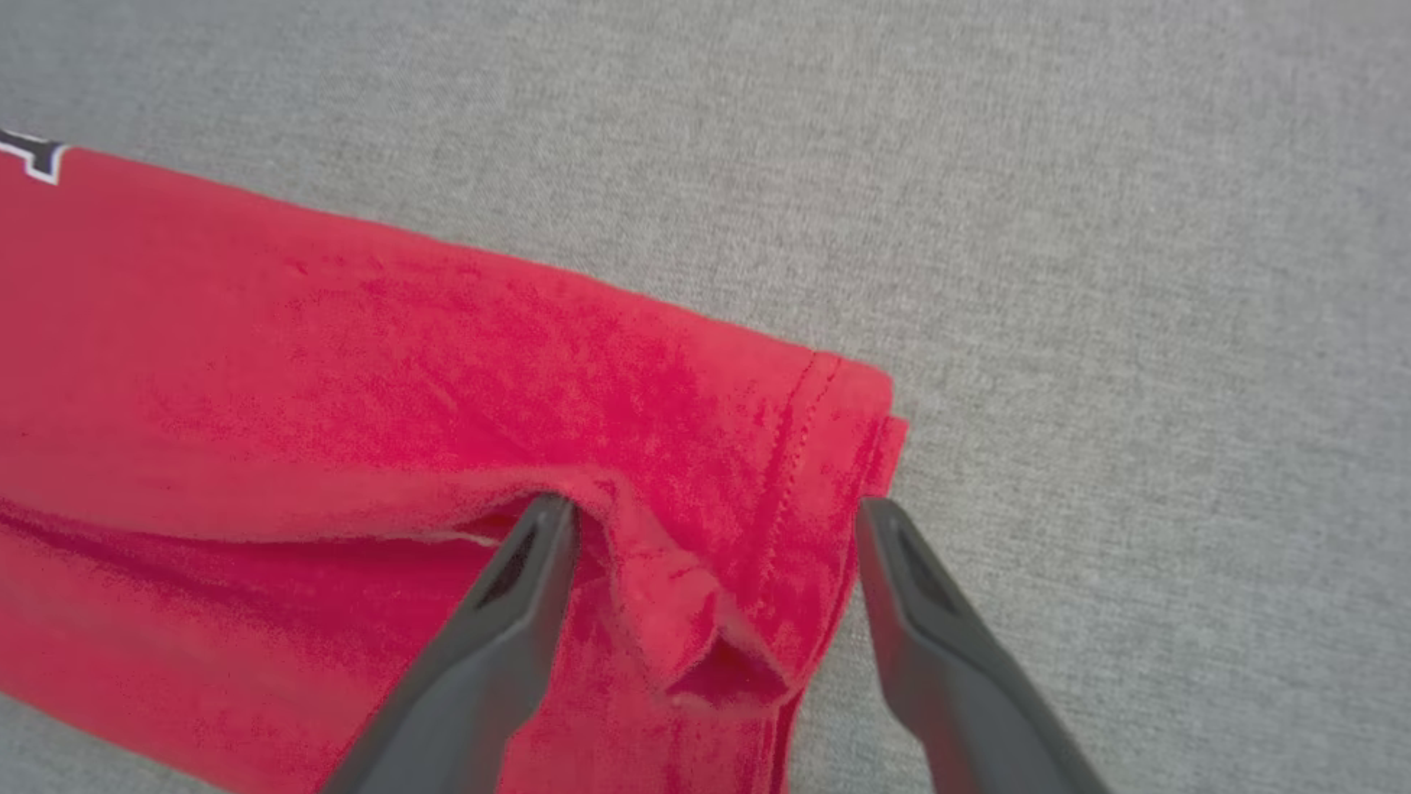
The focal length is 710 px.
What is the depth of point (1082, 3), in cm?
18.7
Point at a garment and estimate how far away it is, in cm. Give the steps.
Pixel: (178, 412)
Endpoints: (175, 766), (341, 219)
Size in the image = √((341 − 175)² + (766 − 219)²) = 572 px
Actual size ≈ 13.3 cm
Distance from the camera = focal length × actual size ÷ size in the image = 710 × 13.3 ÷ 572 = 16.5 cm
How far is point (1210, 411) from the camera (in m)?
0.15
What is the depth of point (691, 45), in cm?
19.1
